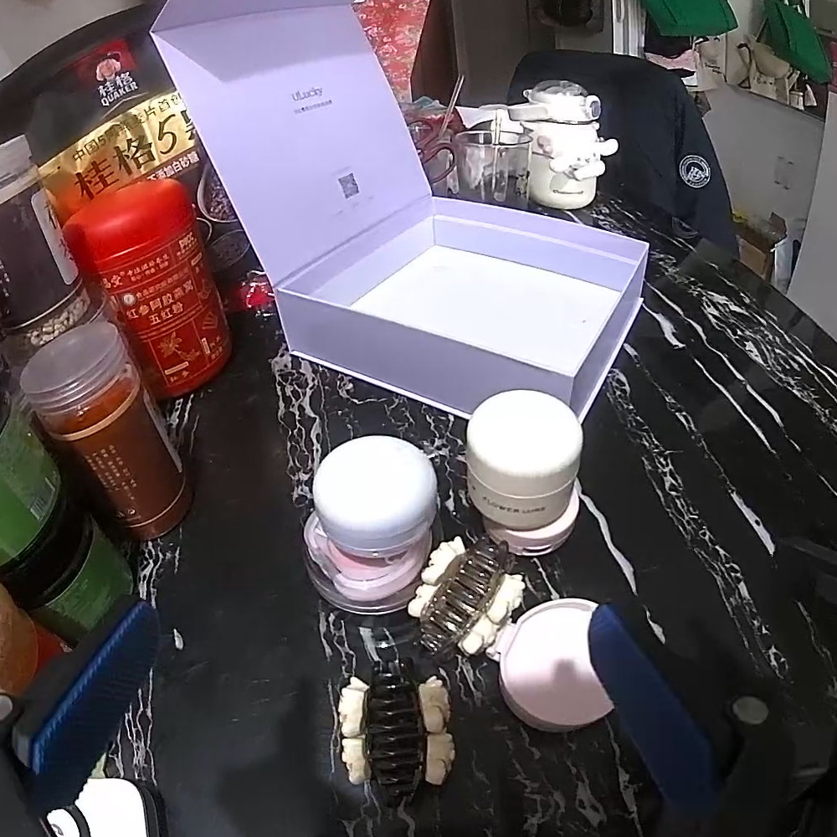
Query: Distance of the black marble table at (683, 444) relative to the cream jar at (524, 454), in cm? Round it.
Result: It's about 16 centimeters.
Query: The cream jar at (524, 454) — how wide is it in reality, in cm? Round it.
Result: Somewhere near 5 centimeters.
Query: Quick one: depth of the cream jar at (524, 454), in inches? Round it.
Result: Somewhere near 8 inches.
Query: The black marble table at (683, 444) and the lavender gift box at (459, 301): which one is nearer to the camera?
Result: The black marble table, by the look of it.
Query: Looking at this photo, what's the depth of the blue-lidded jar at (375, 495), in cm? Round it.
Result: Roughly 20 centimeters from the viewpoint.
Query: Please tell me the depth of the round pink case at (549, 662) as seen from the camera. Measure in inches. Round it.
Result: Roughly 8 inches from the viewpoint.
